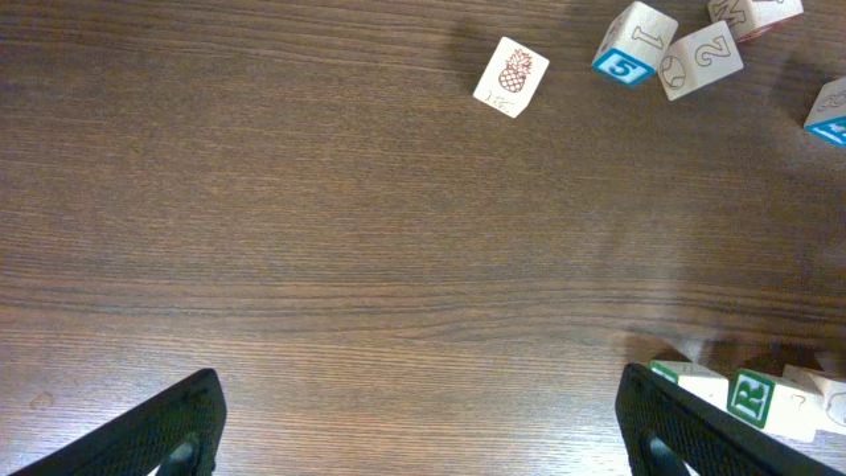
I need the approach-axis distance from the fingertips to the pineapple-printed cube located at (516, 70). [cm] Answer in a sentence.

That'd be 18.9 centimetres.

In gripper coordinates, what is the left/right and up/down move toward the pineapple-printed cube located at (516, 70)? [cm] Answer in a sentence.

It's 5.3 centimetres to the right and 5.1 centimetres up in the gripper's frame.

